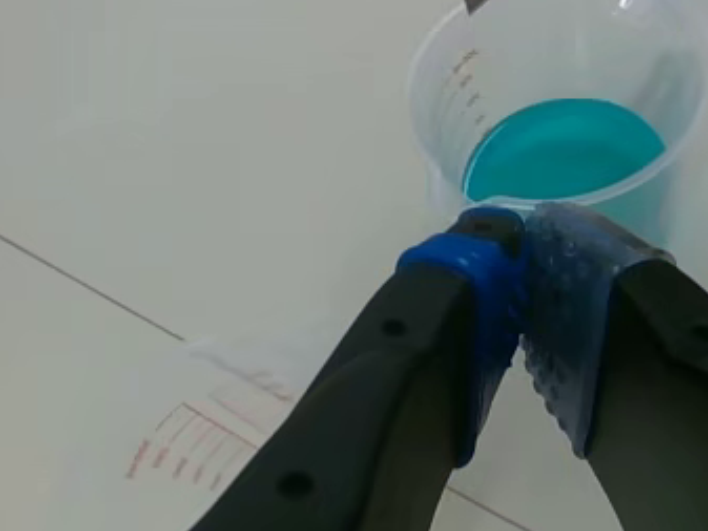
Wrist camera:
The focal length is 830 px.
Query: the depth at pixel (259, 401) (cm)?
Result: 33 cm
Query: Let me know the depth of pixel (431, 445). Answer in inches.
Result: 4 in
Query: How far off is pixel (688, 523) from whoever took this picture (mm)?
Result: 85 mm
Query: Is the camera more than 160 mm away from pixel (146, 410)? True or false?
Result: True
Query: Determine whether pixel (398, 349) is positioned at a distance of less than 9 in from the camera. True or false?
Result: True
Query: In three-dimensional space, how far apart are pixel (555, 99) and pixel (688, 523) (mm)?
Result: 254 mm
